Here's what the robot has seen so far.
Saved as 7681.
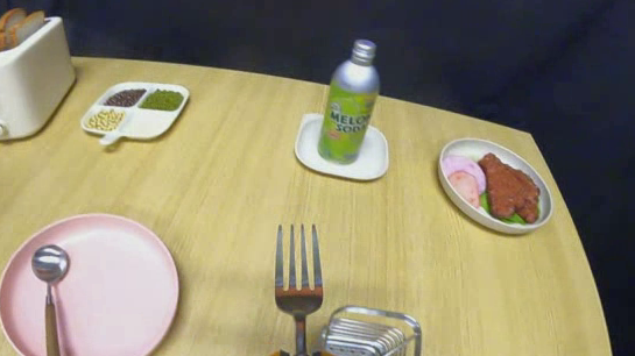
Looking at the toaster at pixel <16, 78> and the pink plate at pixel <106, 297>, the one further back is the toaster.
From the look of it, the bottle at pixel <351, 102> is 46.8 cm from the camera.
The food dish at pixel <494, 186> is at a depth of 52.7 cm.
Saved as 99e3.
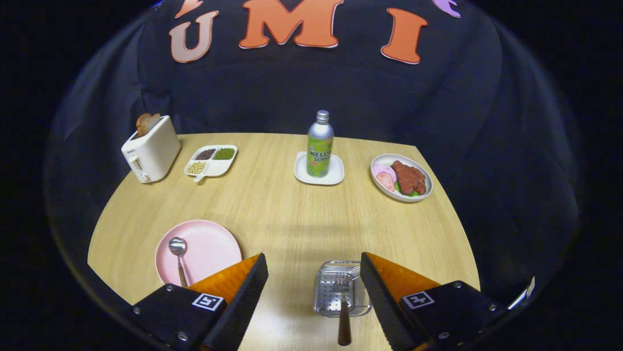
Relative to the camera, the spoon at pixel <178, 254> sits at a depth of 27.9 cm.
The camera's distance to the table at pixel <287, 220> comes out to 39.7 cm.
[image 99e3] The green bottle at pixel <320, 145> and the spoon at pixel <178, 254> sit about 42.6 cm from each other.
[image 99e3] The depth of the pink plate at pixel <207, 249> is 31.2 cm.
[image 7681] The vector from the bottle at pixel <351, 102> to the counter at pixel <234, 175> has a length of 19.0 cm.
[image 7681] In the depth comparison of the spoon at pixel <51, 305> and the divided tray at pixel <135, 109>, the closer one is the spoon.
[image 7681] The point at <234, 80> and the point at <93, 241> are 46.0 cm apart.
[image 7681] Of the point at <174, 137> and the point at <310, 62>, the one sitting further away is the point at <310, 62>.
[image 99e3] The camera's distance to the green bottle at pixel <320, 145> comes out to 42.5 cm.
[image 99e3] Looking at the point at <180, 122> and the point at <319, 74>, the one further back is the point at <180, 122>.
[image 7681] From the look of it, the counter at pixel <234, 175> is 50.9 cm from the camera.
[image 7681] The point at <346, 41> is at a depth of 73.5 cm.
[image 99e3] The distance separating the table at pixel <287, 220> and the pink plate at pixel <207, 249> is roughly 19.1 cm.
